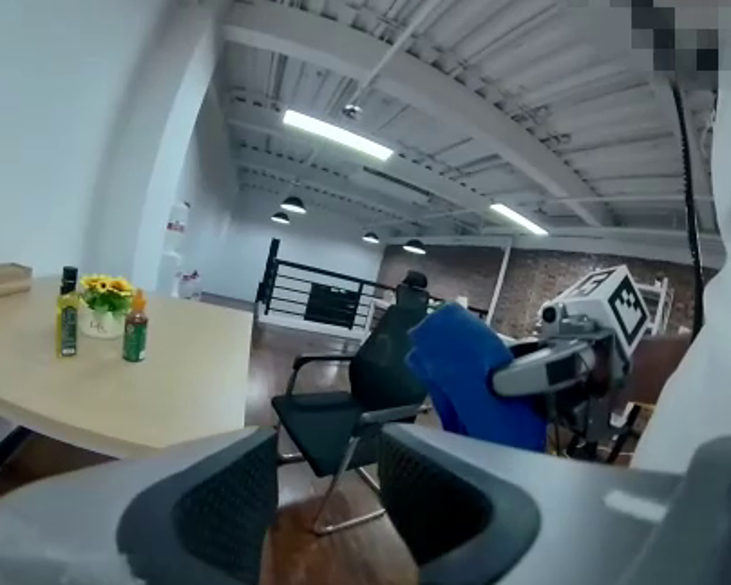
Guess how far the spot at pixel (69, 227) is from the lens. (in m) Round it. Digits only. 0.82
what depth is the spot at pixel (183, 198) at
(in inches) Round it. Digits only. 98
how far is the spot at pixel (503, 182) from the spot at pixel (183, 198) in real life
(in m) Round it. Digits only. 4.21
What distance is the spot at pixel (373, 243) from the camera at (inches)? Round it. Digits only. 213
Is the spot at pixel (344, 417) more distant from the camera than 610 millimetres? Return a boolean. True
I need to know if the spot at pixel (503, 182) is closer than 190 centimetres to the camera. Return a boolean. False
